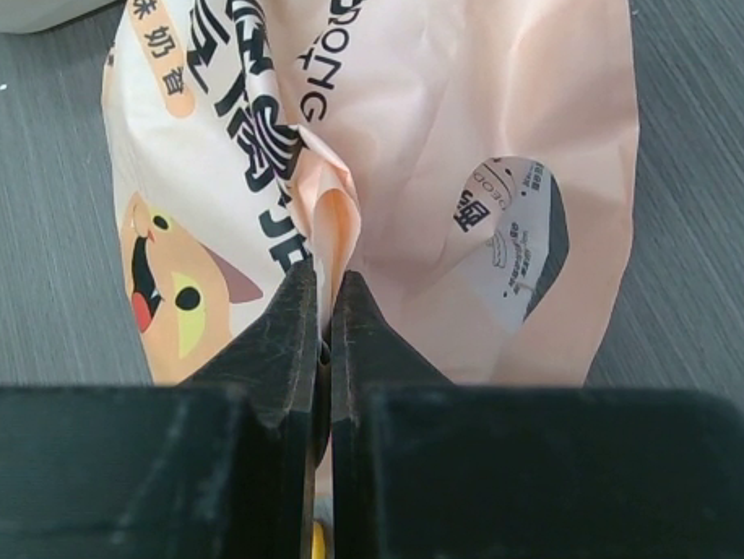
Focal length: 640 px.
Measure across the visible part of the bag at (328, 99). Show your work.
Real size ≈ 15.3 cm
Edge pixels: (103, 99), (635, 99)
Size in the image = 635 − 103 = 532 px
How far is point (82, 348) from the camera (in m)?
0.332
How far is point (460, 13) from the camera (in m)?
0.156
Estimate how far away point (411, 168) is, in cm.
15.2
